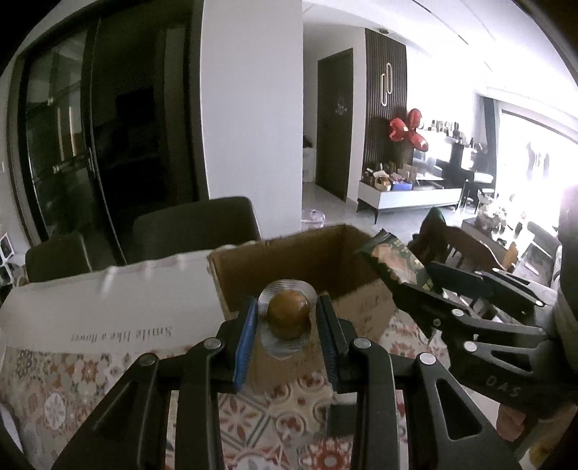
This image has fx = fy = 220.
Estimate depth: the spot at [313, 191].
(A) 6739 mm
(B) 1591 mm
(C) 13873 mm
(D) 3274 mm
D
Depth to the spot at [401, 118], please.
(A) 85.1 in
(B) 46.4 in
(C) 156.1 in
A
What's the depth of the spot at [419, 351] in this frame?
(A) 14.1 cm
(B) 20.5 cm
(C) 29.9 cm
C
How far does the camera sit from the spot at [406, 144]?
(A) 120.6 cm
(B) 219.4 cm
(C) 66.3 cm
B
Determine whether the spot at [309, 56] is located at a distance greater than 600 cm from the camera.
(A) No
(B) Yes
A
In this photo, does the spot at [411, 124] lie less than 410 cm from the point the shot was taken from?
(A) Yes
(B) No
A
